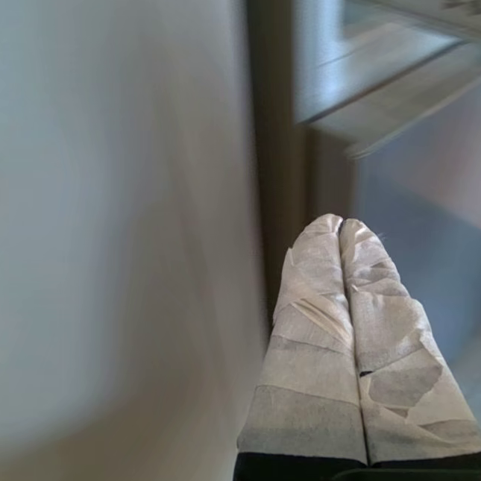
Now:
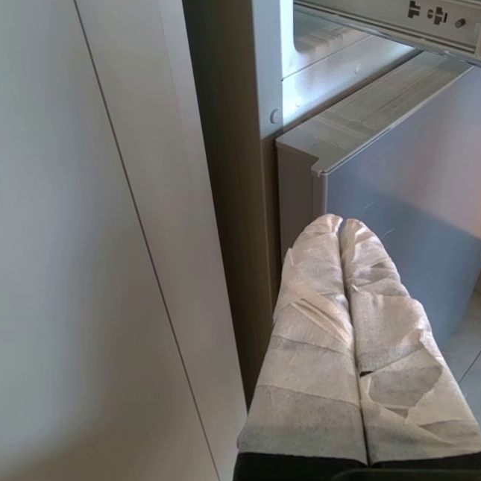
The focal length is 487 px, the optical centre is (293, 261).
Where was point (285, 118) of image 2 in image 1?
[320, 105]
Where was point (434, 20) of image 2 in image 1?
[473, 11]
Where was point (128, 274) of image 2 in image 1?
[171, 243]
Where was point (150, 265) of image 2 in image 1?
[191, 236]
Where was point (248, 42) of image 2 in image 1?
[294, 28]
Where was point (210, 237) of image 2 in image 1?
[246, 215]
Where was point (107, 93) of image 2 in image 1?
[165, 69]
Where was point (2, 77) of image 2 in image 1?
[77, 49]
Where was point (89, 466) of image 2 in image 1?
[123, 426]
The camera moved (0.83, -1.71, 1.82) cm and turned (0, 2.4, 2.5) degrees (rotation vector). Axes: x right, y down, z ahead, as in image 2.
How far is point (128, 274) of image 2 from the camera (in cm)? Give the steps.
Same point in image 1: (171, 243)
Lens distortion: small
With the camera's turn undone = (171, 243) rotated by (0, -2.4, -2.5) degrees = (148, 249)
Disparity in y = 249 − 274 = -25 px
Pixels from centre = 249 − 261 = -12 px
Depth = (focal length × move down − pixels from centre × move ahead) ÷ disparity = (487 × (-1.71) − (-12) × 1.82) ÷ (-25) = (-832.77 − (-21.84)) ÷ (-25) = -810.93 ÷ (-25) = 32.4 cm
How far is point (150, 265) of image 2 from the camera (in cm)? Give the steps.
Same point in image 1: (191, 236)
Lens distortion: small
With the camera's turn undone = (191, 236) rotated by (0, -2.4, -2.5) degrees = (169, 241)
Disparity in y = 241 − 265 = -24 px
Pixels from centre = 241 − 261 = -20 px
Depth = (focal length × move down − pixels from centre × move ahead) ÷ disparity = (487 × (-1.71) − (-20) × 1.82) ÷ (-24) = (-832.77 − (-36.4)) ÷ (-24) = -796.37 ÷ (-24) = 33.2 cm
